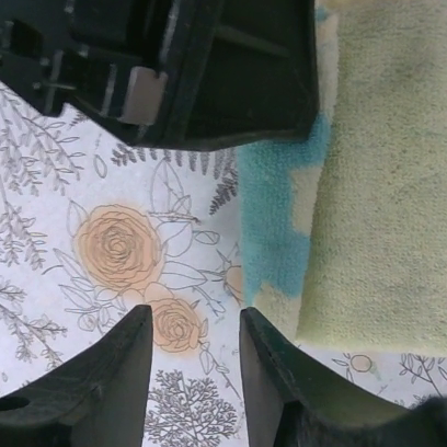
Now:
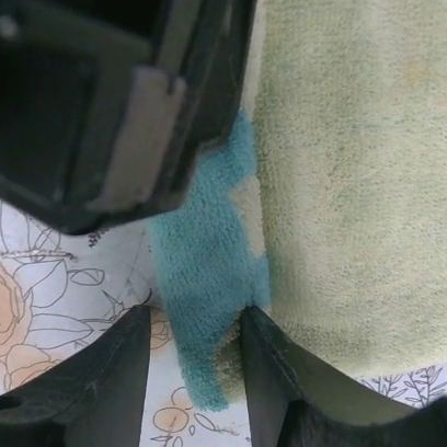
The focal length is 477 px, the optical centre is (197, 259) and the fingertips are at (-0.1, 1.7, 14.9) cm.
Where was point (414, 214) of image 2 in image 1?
out of view
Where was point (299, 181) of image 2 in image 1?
[364, 174]
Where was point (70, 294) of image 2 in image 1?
[193, 249]
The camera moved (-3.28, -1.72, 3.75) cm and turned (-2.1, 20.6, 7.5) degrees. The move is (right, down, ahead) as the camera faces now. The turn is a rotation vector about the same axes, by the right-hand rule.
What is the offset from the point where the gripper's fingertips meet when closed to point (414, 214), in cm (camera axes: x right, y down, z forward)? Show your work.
Match in image 1: out of view, so can't triangulate
Depth by eye ~ 13.7 cm
Right of the camera = (x - centre x) * depth / focal length = (414 - 197) * 13.7 / 477 = 6.2 cm
Down from the camera = (y - centre y) * depth / focal length = (214 - 259) * 13.7 / 477 = -1.3 cm
Offset = (right, down, depth) - fingertips = (6.2, -1.3, 13.7) - (-0.1, 1.7, 14.9) = (6.3, -3.0, -1.2) cm
Between the fingers? no
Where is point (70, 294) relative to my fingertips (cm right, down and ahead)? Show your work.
Match in image 1: (193, 249)
Lens distortion: small
With the camera's turn undone = (193, 249) rotated by (2.1, -20.6, -7.5) degrees = (11, 243)
Parallax in x = 11 - 70 = -59 px
Pixels from centre = 11 - 197 = -186 px
Depth = (focal length * move right - pixels from centre * move ahead) / parallax = (477 * (-3.28) - (-186) * 3.75) / (-59) = (-1564.56 - (-697.5)) / (-59) = -867.06 / (-59) = 14.7 cm
Right of the camera = (x - centre x) * depth / focal length = (70 - 197) * 14.7 / 477 = -3.9 cm
Down from the camera = (y - centre y) * depth / focal length = (294 - 259) * 14.7 / 477 = 1.1 cm
Offset = (right, down, depth) - fingertips = (-3.9, 1.1, 14.7) - (-0.1, 1.7, 14.9) = (-3.8, -0.6, -0.2) cm
Between the fingers? maybe
